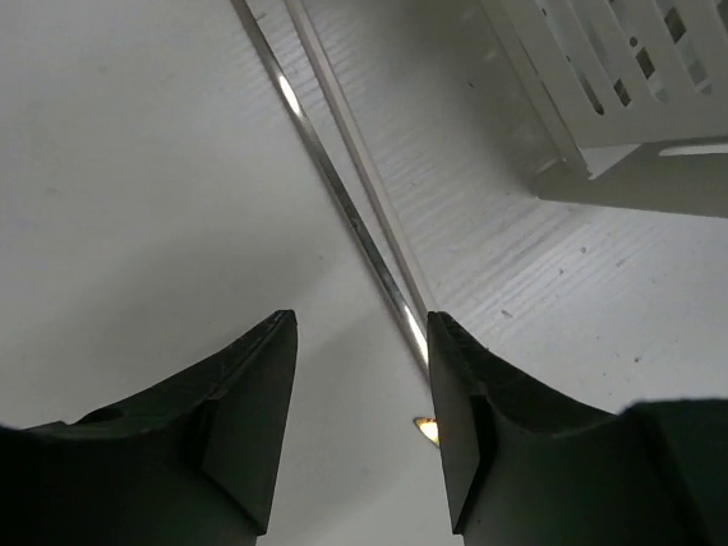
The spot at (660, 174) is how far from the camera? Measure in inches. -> 5.9
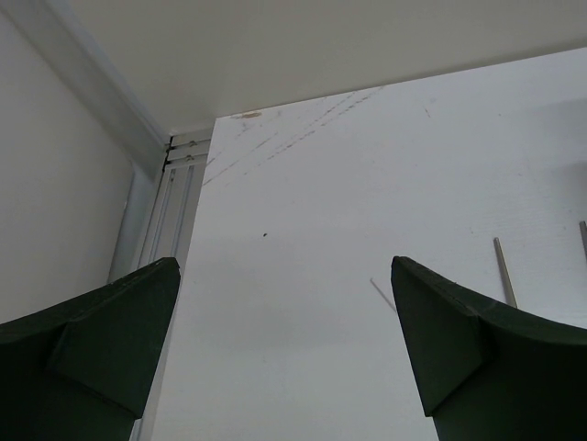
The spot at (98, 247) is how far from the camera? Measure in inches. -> 19.1
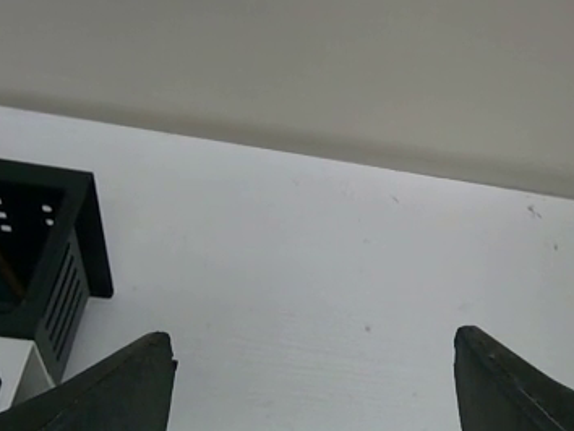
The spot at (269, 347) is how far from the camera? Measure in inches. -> 18.0
